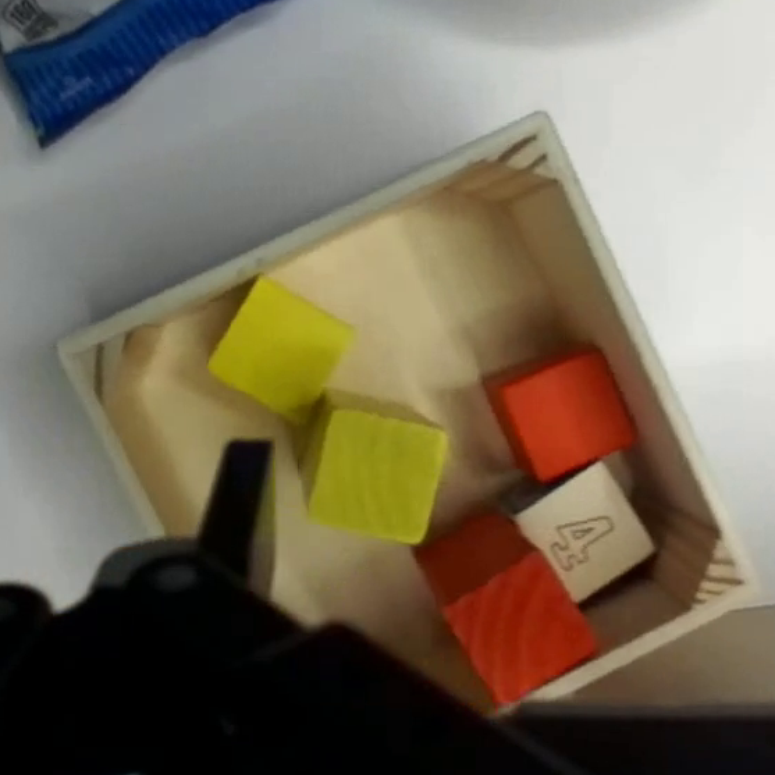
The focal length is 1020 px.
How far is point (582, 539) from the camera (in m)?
0.278
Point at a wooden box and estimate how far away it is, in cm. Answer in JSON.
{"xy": [306, 234], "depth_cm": 24.7}
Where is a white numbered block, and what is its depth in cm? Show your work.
Position in the image: (587, 533)
Opposite edges: (555, 485), (615, 579)
Size in pixels = √((615 - 555)² + (579 - 485)²) = 112 px
True size ≈ 3.1 cm
Depth = focal length × true size / size in pixels = 1020 × 3.1 / 112 = 28.2 cm
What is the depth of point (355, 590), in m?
0.308
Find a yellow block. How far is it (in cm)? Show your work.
Position in the image: (377, 473)
Opposite edges: (308, 459), (438, 489)
Size in pixels = √((438 - 308)² + (489 - 459)²) = 133 px
True size ≈ 3.2 cm
Depth = focal length × true size / size in pixels = 1020 × 3.2 / 133 = 24.5 cm
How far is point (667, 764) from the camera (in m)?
0.089
